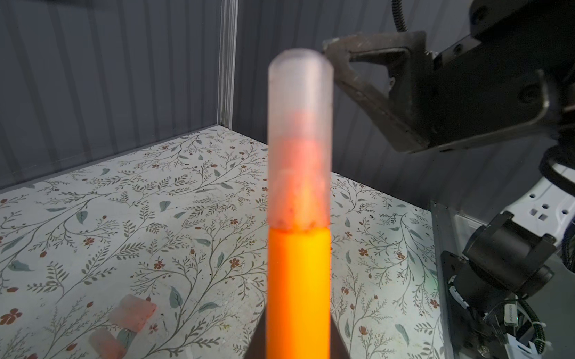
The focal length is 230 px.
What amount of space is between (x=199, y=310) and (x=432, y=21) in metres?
0.68

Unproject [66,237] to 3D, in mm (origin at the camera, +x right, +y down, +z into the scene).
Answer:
(-326, 80, 356)

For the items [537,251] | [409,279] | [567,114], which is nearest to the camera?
[567,114]

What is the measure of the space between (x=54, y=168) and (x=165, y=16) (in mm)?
401

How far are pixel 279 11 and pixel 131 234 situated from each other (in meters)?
0.63

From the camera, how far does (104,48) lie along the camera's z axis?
0.49 metres

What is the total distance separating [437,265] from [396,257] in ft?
0.27

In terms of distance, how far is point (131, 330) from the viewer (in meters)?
0.27

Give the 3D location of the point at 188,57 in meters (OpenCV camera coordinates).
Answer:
(-0.278, -0.323, 0.669)

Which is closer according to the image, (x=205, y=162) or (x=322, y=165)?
(x=322, y=165)

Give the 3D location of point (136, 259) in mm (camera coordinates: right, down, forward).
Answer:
(-218, 109, 347)

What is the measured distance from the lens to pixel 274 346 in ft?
0.17

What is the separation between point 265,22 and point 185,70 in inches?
10.47

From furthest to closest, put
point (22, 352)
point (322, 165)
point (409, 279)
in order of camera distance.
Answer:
point (409, 279) → point (22, 352) → point (322, 165)

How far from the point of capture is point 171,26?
1.954 feet

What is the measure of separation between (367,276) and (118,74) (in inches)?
25.49

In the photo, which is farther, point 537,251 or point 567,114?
point 537,251

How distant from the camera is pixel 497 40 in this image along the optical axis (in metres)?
0.11

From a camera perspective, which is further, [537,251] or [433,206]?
[433,206]

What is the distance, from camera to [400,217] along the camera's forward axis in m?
0.55

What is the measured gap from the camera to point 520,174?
53.6cm

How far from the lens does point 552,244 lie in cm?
28.8

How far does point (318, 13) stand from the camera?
610 mm
